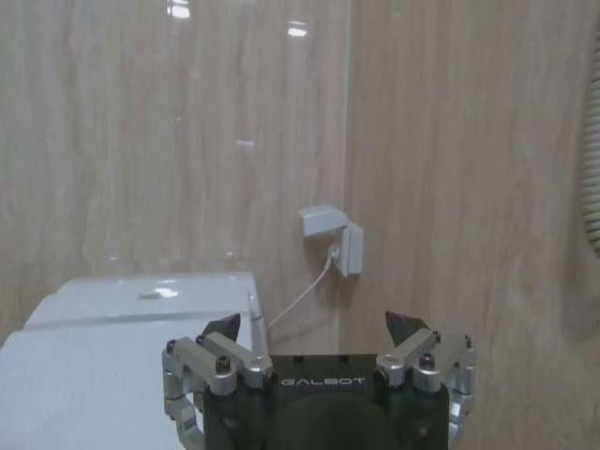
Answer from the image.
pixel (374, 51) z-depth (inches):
29.0
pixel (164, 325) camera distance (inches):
20.2
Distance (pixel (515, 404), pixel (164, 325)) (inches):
20.5
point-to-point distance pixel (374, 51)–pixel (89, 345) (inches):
29.2
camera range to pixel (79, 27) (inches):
28.9
